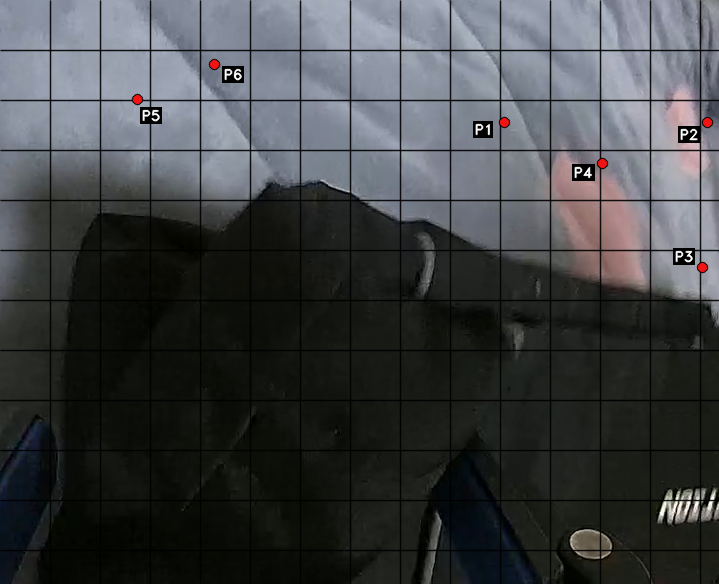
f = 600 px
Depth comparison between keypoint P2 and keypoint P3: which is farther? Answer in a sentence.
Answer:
As for keypoint P2 and keypoint P3, the farther away is keypoint P2.
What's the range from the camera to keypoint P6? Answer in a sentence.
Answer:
The z-distance from the camera to keypoint P6 is 0.205 m.
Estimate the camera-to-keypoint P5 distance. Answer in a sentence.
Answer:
Keypoint P5 lies at roughly 0.180 m from the camera.
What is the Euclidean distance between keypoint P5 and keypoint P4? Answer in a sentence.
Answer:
Measured in 3D, the distance from keypoint P5 to keypoint P4 is 0.396 m.
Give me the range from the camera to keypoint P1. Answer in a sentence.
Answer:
The range from the camera to keypoint P1 is 0.359 m.
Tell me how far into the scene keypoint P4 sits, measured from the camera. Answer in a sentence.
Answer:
Keypoint P4 has a depth from the camera of 0.464 m.
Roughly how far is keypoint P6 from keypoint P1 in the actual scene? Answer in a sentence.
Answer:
Between keypoint P6 and keypoint P1, the distance is 0.211 m.
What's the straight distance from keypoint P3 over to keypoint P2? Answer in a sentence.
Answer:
From keypoint P3 to keypoint P2 it is 0.260 m.
